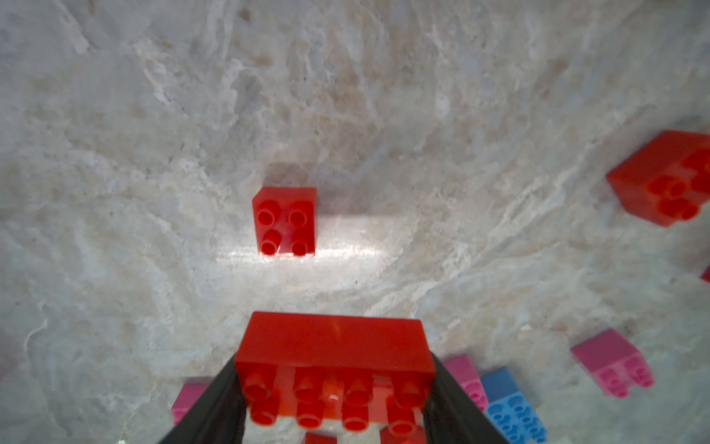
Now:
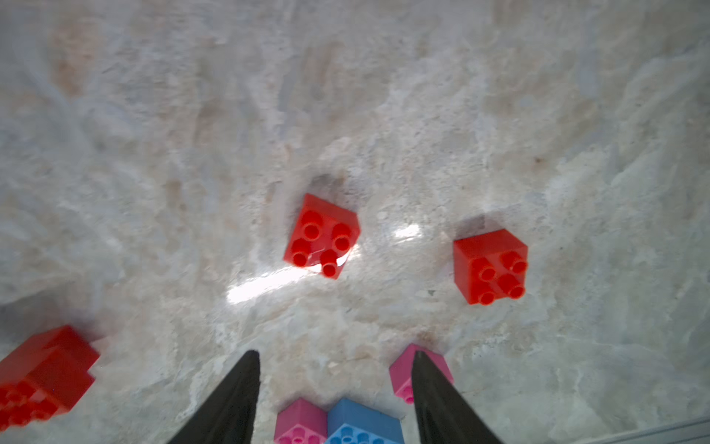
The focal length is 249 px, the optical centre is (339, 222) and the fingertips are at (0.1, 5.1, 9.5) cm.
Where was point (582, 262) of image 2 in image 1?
out of view
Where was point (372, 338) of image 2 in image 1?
[584, 311]
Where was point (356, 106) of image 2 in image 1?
out of view
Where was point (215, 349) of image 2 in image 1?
[434, 271]
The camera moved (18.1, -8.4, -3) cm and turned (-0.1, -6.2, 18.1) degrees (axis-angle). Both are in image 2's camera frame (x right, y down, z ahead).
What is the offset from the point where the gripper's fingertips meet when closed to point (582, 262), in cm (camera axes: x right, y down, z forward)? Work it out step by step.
Match in image 1: out of view, so can't triangulate
Depth by eye ≈ 16.8 cm
Right of the camera ≈ 16.4 cm
Down from the camera ≈ 2.5 cm
From the fingertips = (right, down, depth) − fingertips = (16.4, 2.5, 16.8) − (0.1, 5.1, 9.5) = (16.3, -2.6, 7.3) cm
Would closing now pinch that exact spot? no
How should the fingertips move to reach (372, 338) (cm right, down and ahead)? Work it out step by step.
Match in image 1: (584, 311)
Lens distortion: small
Corrected for the turn = (584, 311) rotated by (0.1, 6.2, -18.1) degrees = (662, 227)
Disparity in x = 662 − 372 = 290 px
Pixels from centre = 662 − 339 = 323 px
Depth = (focal length × move right − pixels from centre × move ahead) / disparity = (249 × 18.1 − 323 × (-3)) / 290 = (4506.9 − (-969)) / 290 = 5475.9 / 290 = 18.9 cm
Right of the camera ≈ 2.5 cm
Down from the camera ≈ 8.2 cm
From the fingertips = (right, down, depth) − fingertips = (2.5, 8.2, 18.9) − (0.1, 5.1, 9.5) = (2.4, 3.1, 9.4) cm
Would closing now pinch that exact spot? no
